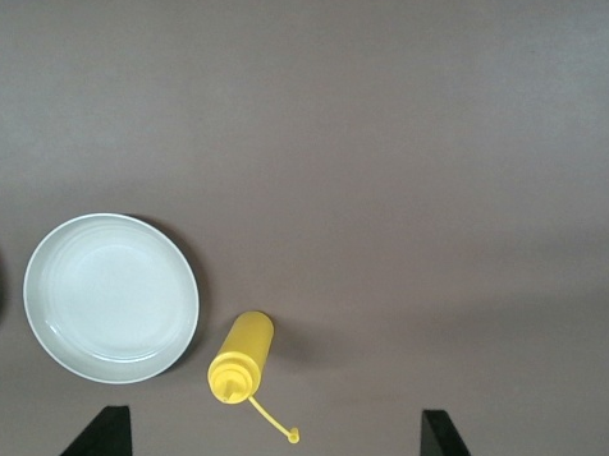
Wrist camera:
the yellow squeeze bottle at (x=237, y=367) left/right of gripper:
left
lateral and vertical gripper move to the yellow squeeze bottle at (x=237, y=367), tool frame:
left by 0.053m / down by 0.082m
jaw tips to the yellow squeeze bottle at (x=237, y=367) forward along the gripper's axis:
0.262m
